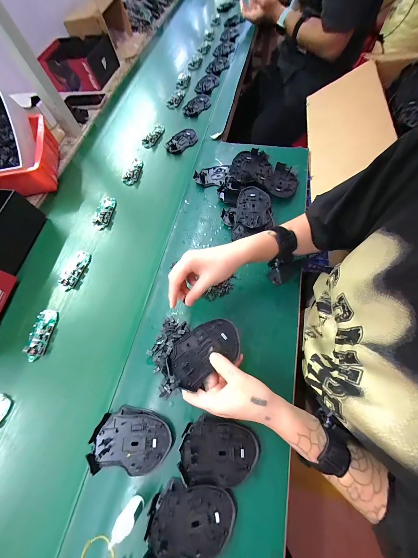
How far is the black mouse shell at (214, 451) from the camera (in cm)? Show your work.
Endpoints: (179, 451), (260, 451)
Actual size ≈ 11.8 cm
Apparent size = 260 - 179 = 81 px
Focal length ≈ 210 px
Distance from the camera = focal length · actual size / apparent size = 210 · 11.8 / 81 = 30.6 cm
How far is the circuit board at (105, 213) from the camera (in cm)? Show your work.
Endpoints: (112, 197), (97, 230)
Actual size ≈ 9.1 cm
Apparent size = √((112 - 97)² + (230 - 197)²) = 36 px
Distance from the camera = focal length · actual size / apparent size = 210 · 9.1 / 36 = 53.1 cm
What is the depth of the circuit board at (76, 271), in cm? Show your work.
Endpoints: (88, 252), (63, 289)
Actual size ≈ 10.2 cm
Apparent size = √((88 - 63)² + (289 - 252)²) = 45 px
Distance from the camera = focal length · actual size / apparent size = 210 · 10.2 / 45 = 47.6 cm
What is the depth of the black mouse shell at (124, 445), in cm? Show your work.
Endpoints: (88, 441), (173, 441)
Actual size ≈ 13.1 cm
Apparent size = 173 - 88 = 85 px
Distance from the camera = focal length · actual size / apparent size = 210 · 13.1 / 85 = 32.4 cm
